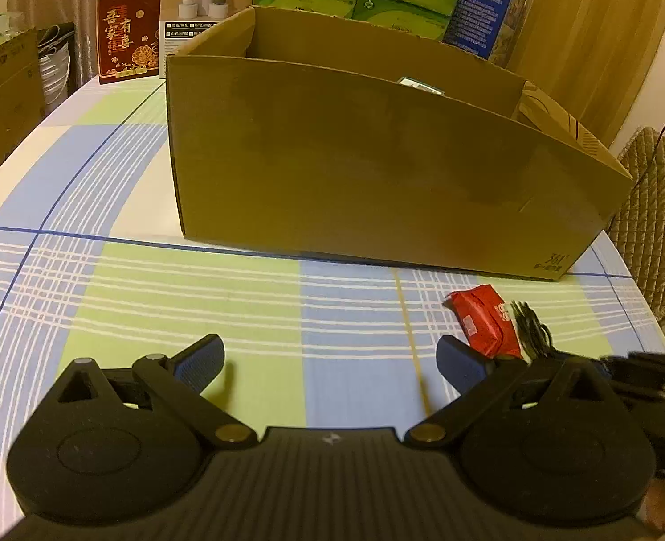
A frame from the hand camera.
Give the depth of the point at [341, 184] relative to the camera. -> 18.6 centimetres
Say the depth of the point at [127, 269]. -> 19.3 centimetres
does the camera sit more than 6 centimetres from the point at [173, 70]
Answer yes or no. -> yes
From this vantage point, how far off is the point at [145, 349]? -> 16.4 centimetres
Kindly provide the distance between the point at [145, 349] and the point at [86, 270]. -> 7.9 centimetres
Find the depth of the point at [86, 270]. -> 18.3 centimetres
